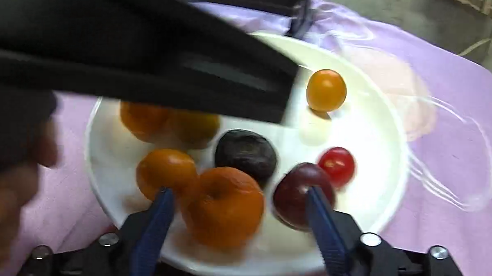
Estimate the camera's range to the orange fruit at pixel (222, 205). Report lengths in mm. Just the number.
120
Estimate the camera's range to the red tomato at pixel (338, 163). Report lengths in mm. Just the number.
156
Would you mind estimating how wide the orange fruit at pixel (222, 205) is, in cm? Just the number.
4.3
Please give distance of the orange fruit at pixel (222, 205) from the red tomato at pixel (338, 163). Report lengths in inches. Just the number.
3.3
